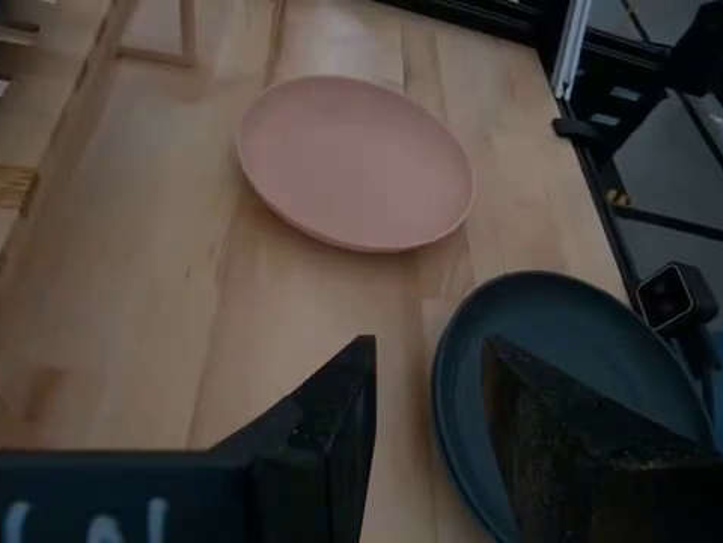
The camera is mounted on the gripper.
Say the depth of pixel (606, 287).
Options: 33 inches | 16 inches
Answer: 16 inches
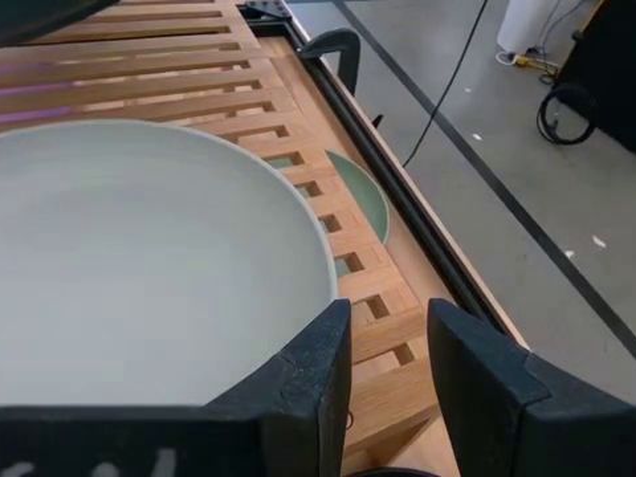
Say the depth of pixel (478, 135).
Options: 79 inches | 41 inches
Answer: 79 inches
